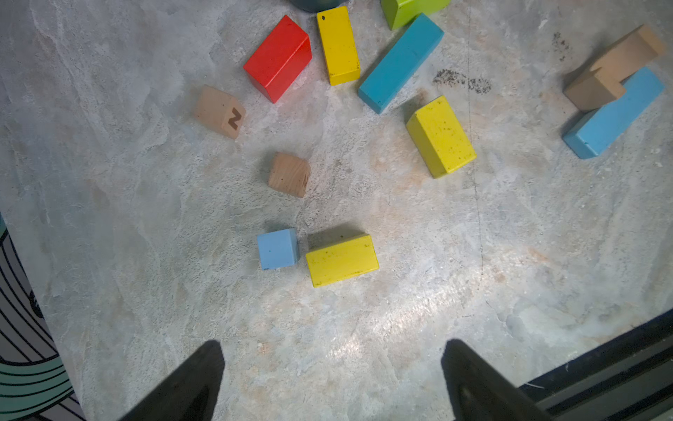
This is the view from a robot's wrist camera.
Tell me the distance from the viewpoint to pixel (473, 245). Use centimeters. About 22.7 centimeters
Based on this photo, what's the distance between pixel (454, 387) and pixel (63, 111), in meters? About 0.388 meters
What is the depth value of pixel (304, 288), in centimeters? About 22.9 centimeters
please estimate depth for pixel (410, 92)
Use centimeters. About 23.2 centimeters
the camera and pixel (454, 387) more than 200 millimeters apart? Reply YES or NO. NO
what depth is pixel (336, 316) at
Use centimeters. About 22.8 centimeters
